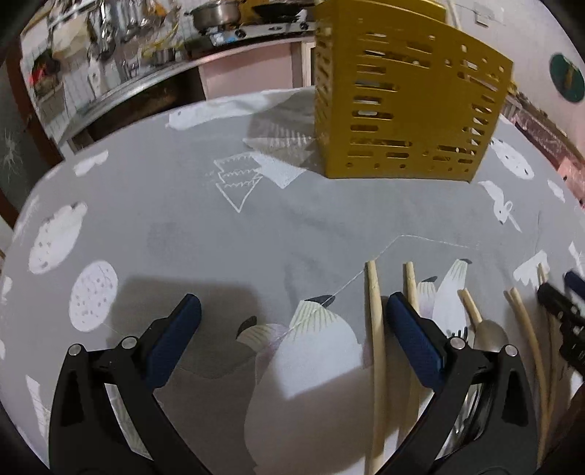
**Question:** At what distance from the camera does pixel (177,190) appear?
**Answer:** about 16.5 centimetres

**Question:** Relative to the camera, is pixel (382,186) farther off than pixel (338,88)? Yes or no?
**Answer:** yes

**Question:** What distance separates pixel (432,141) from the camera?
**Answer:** about 13.7 centimetres

